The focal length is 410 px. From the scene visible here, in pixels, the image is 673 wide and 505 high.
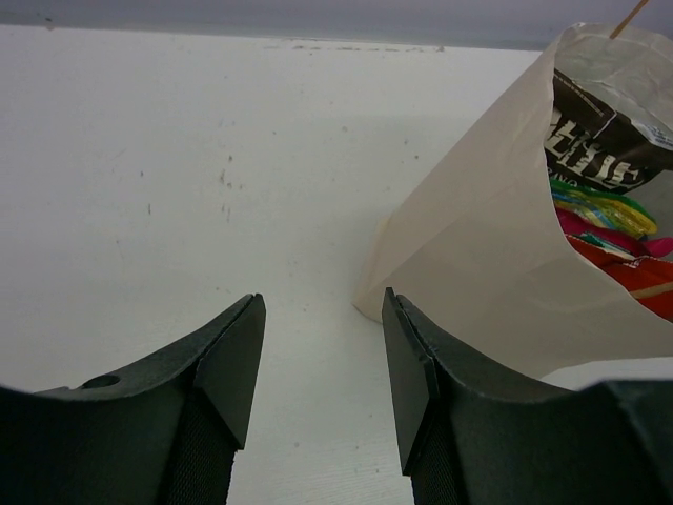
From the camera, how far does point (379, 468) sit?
0.437 m

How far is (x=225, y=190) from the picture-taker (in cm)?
50.7

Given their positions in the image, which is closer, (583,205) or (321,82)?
(583,205)

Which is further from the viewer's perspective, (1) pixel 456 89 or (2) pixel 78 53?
(1) pixel 456 89

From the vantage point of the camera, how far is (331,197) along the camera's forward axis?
53.3 cm

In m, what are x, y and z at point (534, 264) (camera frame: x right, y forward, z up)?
(0.111, 0.238, -0.005)

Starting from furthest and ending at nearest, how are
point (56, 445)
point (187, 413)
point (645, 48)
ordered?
point (645, 48) > point (187, 413) > point (56, 445)

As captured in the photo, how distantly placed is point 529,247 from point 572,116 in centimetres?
16.9

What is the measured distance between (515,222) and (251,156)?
38.2 cm

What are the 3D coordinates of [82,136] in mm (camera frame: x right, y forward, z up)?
(-318, 494, 146)

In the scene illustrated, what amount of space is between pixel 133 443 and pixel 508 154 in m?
0.244

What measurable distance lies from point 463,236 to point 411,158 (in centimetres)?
32.9

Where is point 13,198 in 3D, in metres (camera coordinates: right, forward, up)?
(-0.371, 0.455, 0.065)

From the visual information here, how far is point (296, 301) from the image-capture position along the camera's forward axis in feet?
1.570

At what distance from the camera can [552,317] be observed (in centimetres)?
25.6

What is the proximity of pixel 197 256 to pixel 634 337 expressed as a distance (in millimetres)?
416

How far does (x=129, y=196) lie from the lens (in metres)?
0.481

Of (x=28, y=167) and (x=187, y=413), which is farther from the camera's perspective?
(x=28, y=167)

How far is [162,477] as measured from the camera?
70mm

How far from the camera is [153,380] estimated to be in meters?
0.074

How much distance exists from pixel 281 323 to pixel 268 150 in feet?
0.745

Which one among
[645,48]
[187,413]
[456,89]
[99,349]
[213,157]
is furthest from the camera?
[456,89]

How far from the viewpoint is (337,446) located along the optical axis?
0.436 meters
